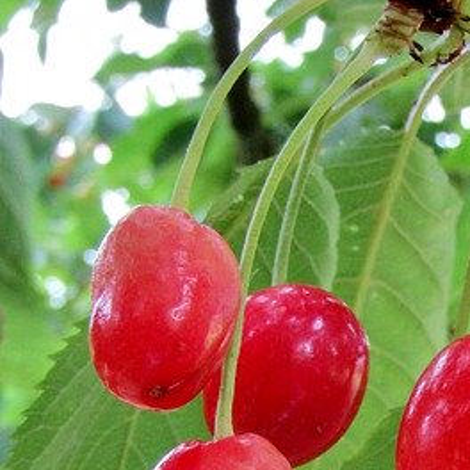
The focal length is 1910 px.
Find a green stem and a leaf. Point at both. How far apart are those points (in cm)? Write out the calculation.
Green stem: at (266, 202), depth: about 16.7 cm
Leaf: at (392, 262), depth: about 22.9 cm
Offset in the image plane: about 1.1 cm
Depth offset = 22.9 - 16.7 = 6.2 cm
Distance = sqrt(offset in the image plane^2 + depth offset^2) = sqrt(1.1^2 + 6.2^2) = 6.3 cm
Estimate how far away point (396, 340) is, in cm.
22.7
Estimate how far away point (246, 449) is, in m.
0.160
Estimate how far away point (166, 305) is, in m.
0.154
